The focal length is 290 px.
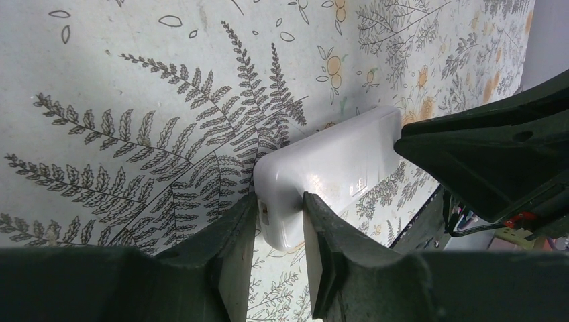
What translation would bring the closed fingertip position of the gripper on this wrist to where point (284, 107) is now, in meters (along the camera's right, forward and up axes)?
(0.001, 0.006, 0.049)

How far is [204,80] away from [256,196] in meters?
0.057

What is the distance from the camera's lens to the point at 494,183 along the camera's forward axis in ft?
0.578

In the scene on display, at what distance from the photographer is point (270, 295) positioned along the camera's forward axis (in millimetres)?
182

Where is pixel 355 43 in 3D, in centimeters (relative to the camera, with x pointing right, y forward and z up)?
(4.5, 18.5, 7.8)

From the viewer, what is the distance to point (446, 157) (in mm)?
188

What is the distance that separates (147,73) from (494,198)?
205 millimetres

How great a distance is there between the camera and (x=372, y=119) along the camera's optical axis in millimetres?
188

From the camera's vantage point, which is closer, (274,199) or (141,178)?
(141,178)

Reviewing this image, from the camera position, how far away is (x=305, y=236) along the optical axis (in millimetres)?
134

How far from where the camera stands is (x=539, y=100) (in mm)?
160

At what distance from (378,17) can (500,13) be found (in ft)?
1.025

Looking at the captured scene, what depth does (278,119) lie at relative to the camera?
0.154m

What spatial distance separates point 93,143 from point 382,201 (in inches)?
8.94

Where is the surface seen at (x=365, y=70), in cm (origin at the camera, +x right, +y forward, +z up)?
(5.5, 19.9, 6.5)

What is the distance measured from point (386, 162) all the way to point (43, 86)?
0.192 meters

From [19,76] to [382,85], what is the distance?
20.5 cm

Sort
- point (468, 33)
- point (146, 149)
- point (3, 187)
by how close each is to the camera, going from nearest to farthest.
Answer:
point (3, 187) < point (146, 149) < point (468, 33)

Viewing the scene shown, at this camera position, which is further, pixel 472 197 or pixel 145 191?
pixel 472 197

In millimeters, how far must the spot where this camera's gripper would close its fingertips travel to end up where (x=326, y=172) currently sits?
31

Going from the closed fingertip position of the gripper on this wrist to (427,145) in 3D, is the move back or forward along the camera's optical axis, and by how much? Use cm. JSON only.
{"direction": "forward", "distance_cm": 4.2}

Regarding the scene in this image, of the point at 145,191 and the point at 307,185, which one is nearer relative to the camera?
the point at 145,191

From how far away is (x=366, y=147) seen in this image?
0.607 feet

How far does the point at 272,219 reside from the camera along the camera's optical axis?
0.474ft

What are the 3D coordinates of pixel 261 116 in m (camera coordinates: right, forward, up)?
(-0.012, 0.146, 0.024)

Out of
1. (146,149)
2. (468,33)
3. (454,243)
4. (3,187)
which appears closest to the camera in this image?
(3,187)

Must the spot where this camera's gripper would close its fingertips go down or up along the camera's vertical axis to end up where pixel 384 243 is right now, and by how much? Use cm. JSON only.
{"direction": "down", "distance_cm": 5.9}
